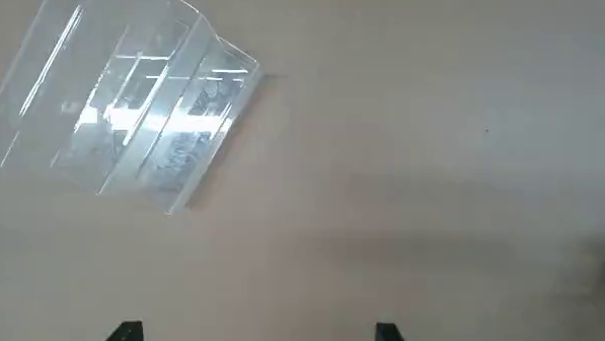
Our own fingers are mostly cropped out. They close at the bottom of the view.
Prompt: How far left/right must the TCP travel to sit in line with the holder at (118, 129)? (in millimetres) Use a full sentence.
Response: The sideways correction needed to align the end effector with the holder at (118, 129) is 191 millimetres left.

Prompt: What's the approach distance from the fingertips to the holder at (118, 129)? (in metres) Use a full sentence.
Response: The remaining forward travel before the fingers are even with the holder at (118, 129) is 0.316 metres.

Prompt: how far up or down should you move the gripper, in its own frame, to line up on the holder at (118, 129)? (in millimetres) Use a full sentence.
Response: The gripper's vertical error to the holder at (118, 129), expressed in its own frame, is 96 millimetres up.

